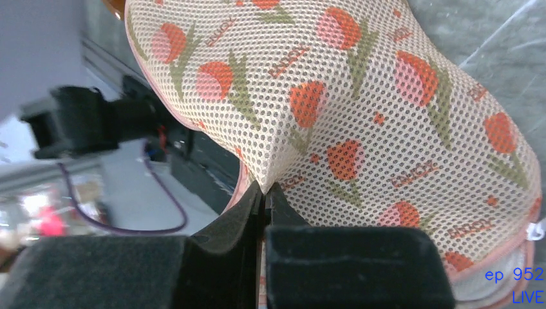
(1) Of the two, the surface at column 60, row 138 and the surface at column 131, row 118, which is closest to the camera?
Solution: surface at column 60, row 138
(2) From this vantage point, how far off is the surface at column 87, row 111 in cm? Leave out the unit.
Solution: 34.0
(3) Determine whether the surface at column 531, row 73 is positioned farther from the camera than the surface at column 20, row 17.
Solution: no
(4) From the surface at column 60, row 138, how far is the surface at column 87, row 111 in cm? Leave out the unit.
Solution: 4.2
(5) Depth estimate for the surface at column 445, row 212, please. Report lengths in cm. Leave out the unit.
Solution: 15.1
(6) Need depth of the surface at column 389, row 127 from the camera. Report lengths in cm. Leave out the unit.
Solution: 13.8
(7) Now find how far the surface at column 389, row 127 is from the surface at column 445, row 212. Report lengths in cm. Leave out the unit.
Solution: 5.9
